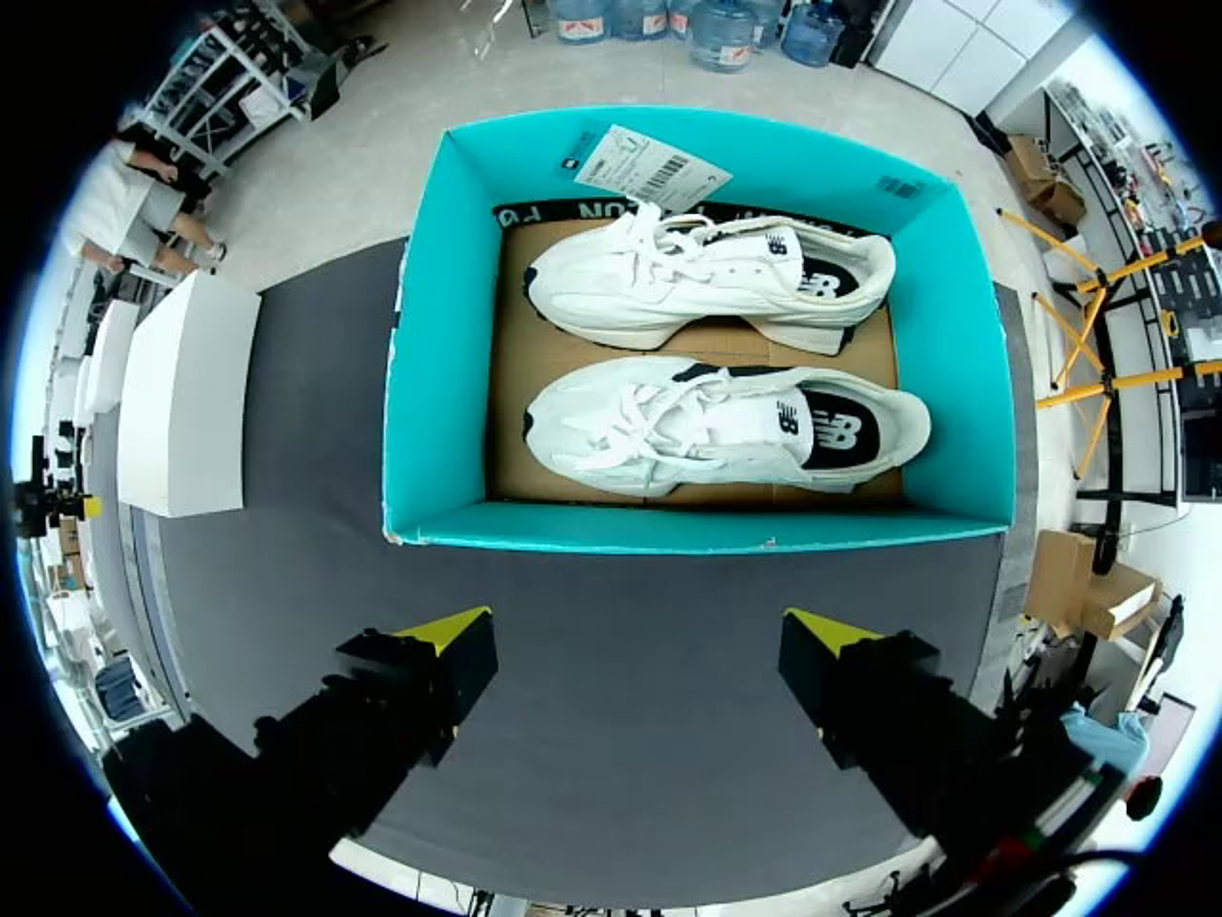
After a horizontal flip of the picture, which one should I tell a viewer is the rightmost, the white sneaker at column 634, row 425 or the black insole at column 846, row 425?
the white sneaker

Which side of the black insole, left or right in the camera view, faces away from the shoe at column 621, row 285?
right

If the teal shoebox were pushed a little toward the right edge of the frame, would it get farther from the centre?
yes

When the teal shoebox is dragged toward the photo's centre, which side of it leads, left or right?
left

